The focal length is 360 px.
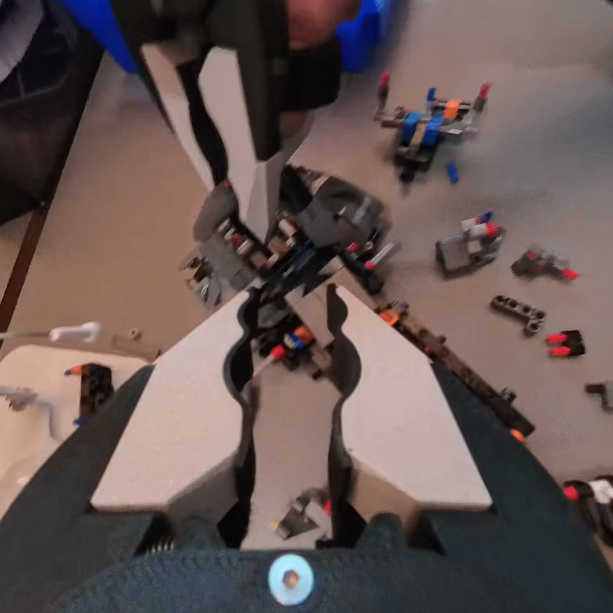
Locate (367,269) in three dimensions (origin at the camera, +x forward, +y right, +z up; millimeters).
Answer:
(233, 38, 23)

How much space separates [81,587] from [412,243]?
0.262 meters

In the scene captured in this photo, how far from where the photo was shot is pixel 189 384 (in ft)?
0.279

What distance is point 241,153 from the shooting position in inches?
6.44

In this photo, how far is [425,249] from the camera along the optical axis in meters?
0.267

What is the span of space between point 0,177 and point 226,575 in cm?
41.9

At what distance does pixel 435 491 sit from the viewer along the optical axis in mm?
63

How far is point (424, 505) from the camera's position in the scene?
0.061m

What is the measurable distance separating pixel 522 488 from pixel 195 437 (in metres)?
0.062

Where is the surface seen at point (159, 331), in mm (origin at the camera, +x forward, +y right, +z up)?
(290, -121, -22)

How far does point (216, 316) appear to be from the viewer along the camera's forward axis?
11.2 cm

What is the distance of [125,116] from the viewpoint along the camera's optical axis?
0.384 m

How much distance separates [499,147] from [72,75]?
0.426 m

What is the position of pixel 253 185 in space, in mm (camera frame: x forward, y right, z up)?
(174, -25, 56)

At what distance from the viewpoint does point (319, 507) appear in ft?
0.662

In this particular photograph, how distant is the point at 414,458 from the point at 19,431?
0.338m

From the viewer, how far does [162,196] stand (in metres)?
0.337
